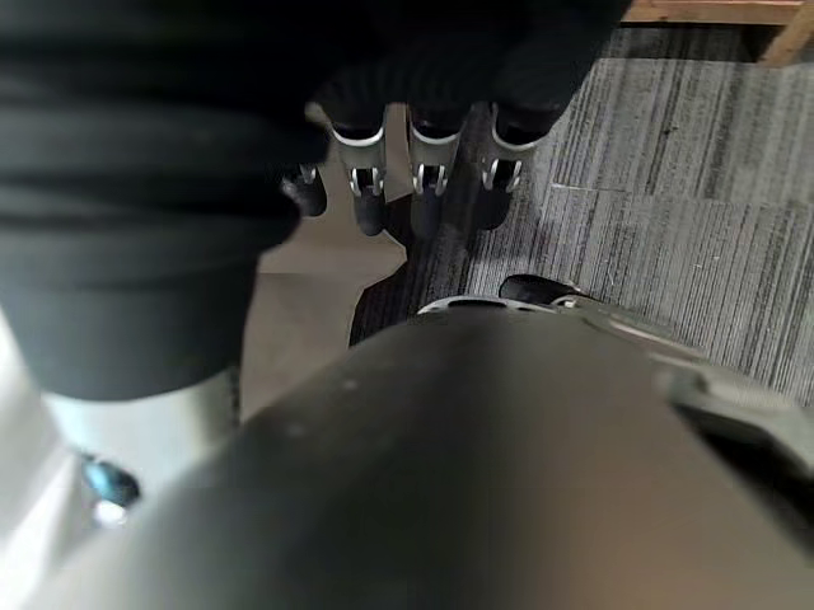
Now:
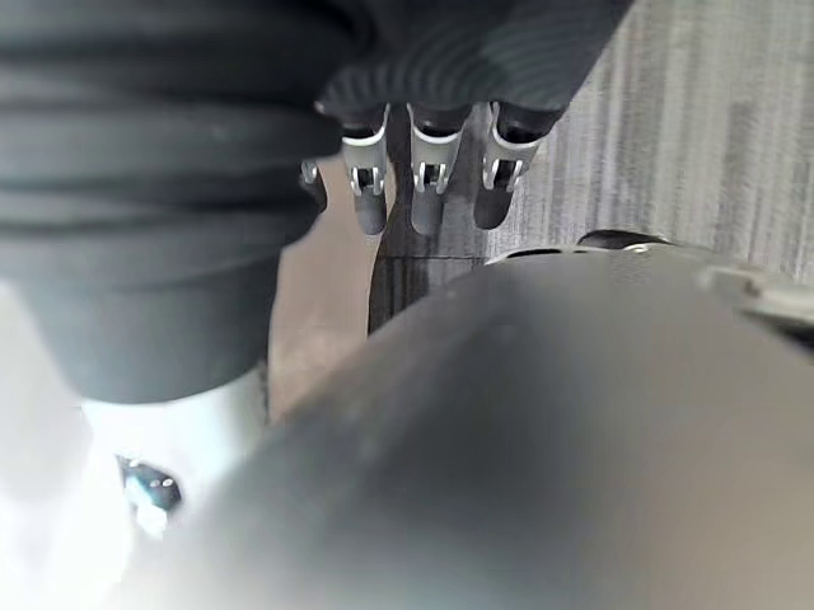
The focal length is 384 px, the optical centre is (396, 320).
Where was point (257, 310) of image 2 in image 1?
on the gripper
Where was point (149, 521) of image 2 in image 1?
on the gripper
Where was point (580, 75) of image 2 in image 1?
on the gripper
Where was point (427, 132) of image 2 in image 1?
on the gripper
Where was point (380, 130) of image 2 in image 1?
on the gripper
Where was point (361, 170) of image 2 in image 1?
on the gripper
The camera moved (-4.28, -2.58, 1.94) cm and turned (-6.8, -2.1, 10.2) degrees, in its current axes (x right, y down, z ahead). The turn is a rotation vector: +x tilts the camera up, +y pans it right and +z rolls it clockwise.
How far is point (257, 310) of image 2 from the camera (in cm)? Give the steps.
Same point in image 1: it moves with the camera, so can't triangulate
Depth by eye ≈ 6.5 cm
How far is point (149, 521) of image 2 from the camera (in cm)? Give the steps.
Same point in image 1: it moves with the camera, so can't triangulate
Depth by eye ≈ 6.8 cm
